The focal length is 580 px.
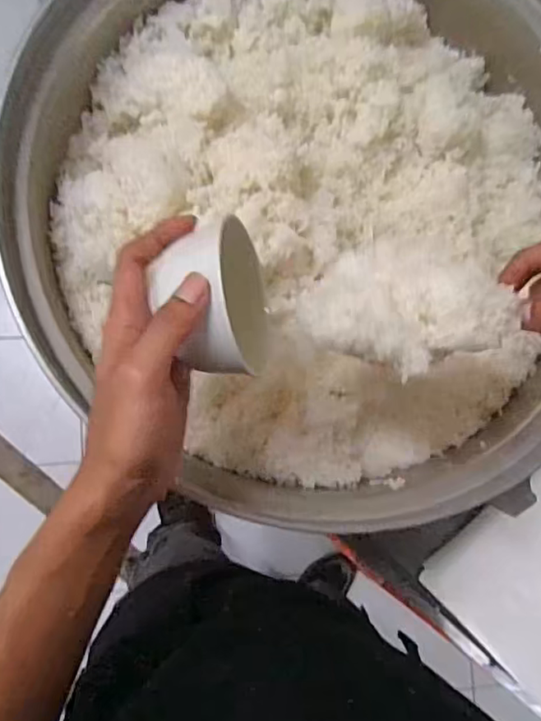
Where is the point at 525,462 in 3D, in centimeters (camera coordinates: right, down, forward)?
(18.1, 7.4, 42.0)

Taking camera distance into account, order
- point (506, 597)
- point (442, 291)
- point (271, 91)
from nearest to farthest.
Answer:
point (442, 291), point (271, 91), point (506, 597)

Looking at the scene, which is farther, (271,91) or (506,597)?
(506,597)

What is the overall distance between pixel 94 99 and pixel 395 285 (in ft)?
1.030

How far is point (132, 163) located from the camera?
1.416 feet

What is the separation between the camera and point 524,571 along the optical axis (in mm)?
600

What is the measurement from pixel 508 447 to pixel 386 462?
9.5cm

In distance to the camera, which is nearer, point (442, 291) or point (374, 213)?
point (442, 291)

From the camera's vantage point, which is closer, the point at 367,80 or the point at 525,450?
the point at 525,450

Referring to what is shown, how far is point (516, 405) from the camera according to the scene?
1.529ft

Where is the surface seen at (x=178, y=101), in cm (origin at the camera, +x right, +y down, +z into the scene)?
(-7.2, -20.0, 45.6)

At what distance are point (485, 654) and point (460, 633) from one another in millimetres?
33

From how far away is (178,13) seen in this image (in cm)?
48.2

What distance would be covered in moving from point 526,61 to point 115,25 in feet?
1.085

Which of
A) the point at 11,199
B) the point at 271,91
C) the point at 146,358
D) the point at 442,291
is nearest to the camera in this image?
the point at 146,358

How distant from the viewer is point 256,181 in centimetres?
44.4

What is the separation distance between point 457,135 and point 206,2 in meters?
0.230

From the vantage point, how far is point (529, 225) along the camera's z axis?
489mm

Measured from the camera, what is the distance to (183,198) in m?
0.436

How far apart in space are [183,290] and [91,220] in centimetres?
18.0

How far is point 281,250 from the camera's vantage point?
43.1 cm

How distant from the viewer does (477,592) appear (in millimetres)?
598

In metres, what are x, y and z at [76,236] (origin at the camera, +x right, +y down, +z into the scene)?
(-0.150, -0.095, 0.445)
